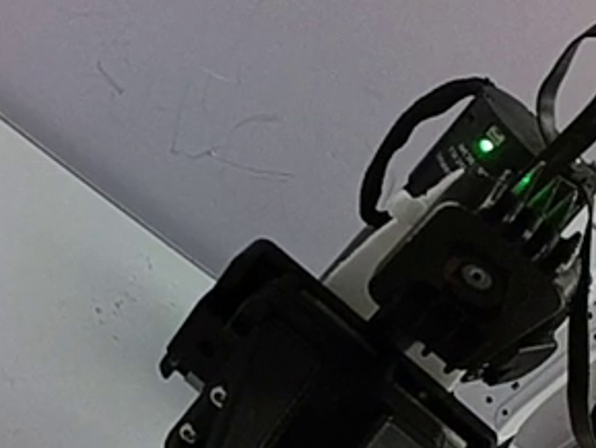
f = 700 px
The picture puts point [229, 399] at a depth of 7.0 inches.
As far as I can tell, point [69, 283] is 25.8 inches from the camera.
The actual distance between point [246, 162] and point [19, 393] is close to 14.0 inches.
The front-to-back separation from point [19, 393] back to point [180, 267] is 9.7 inches.
